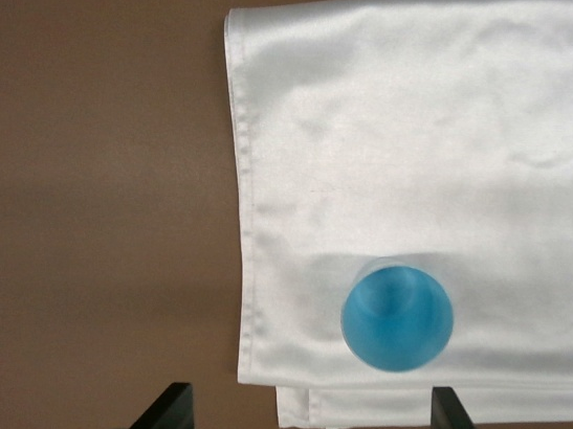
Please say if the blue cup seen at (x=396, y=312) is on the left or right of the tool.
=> Right.
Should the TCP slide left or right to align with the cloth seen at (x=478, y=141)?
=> Right.
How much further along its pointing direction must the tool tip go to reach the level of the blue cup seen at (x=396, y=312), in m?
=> About 0.181 meters.
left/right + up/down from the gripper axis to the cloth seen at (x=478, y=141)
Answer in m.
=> Right 0.125 meters, then up 0.137 meters.
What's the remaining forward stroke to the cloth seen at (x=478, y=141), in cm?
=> About 18.0 centimeters.
